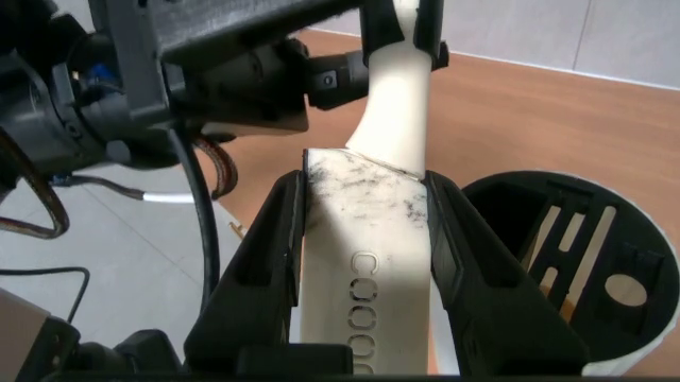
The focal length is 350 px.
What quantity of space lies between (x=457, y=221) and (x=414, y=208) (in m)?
0.020

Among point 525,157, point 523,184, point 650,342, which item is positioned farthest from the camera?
point 525,157

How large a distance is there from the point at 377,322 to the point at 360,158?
0.055 m

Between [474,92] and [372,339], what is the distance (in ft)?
2.181

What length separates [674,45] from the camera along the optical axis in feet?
1.598

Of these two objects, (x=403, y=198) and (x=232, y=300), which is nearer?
(x=232, y=300)

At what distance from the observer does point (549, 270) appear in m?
0.231

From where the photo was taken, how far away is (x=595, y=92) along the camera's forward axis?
22.54 inches

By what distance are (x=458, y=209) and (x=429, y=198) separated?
14 millimetres

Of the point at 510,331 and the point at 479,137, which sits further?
the point at 479,137

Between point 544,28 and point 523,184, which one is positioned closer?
point 523,184

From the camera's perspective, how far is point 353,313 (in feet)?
0.370

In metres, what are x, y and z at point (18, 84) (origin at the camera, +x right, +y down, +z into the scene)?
(-0.163, -0.054, 0.176)

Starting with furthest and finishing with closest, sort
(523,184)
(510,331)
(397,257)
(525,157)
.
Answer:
1. (525,157)
2. (523,184)
3. (397,257)
4. (510,331)

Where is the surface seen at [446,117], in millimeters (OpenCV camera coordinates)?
(206, -137, 652)

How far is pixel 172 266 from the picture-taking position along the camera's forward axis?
128.4 centimetres

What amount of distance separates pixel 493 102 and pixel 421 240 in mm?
612

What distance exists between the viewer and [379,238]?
4.58 inches

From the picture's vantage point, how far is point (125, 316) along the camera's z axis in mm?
1227

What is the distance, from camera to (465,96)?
676 millimetres

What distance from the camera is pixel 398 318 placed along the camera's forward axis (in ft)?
0.367

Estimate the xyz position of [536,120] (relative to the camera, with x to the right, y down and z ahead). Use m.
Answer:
(0.334, -0.117, 0.580)

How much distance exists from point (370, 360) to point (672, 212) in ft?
1.635
